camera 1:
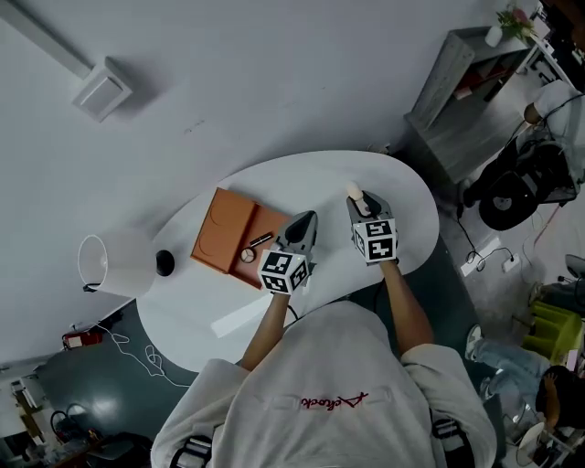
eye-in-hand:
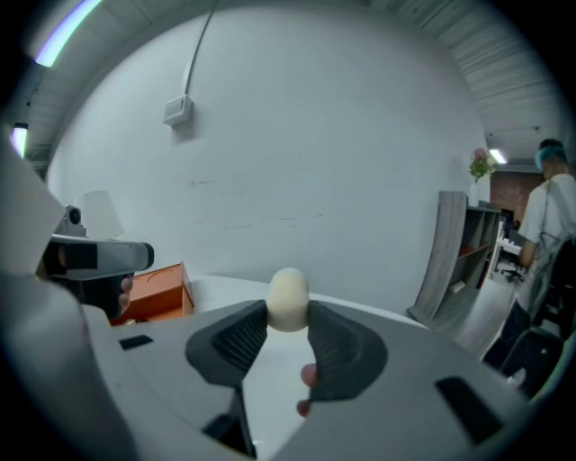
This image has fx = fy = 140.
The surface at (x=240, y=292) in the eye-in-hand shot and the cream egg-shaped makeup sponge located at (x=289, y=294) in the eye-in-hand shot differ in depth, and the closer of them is the cream egg-shaped makeup sponge located at (x=289, y=294) in the eye-in-hand shot.
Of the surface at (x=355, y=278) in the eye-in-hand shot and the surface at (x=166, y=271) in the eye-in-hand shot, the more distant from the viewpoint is the surface at (x=355, y=278) in the eye-in-hand shot.
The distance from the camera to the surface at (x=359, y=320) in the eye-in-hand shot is 65 mm.
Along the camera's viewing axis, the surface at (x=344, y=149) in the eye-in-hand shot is 362 mm out.
